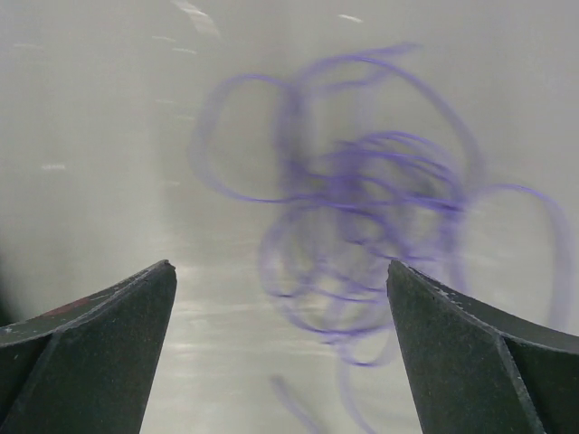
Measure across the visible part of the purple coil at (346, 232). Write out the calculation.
Actual size ≈ 18.6 cm
Edge pixels: (262, 283), (480, 152)
Size in the image = √((480 - 262)² + (283 - 152)²) = 254 px
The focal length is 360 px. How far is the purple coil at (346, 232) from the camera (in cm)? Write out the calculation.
Depth = focal length × actual size / size in the image = 360 × 18.6 / 254 = 26.4 cm
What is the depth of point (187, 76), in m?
0.281
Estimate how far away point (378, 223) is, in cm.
26.1
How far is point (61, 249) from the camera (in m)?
0.315
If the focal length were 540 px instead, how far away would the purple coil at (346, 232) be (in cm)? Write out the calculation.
Depth = focal length × actual size / size in the image = 540 × 18.6 / 254 = 39.5 cm
